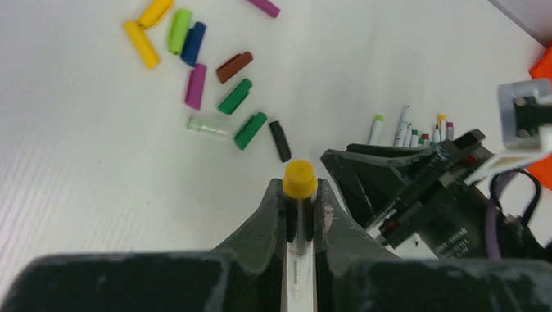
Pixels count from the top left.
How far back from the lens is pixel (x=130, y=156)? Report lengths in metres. 0.304m.
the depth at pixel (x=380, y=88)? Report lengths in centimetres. 42.2cm.
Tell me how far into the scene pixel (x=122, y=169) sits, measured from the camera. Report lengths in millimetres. 301mm.
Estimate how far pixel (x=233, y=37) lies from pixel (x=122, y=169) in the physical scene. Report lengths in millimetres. 159mm.
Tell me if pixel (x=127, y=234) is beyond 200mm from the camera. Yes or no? Yes.
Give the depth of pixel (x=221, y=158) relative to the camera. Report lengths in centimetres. 33.6cm.
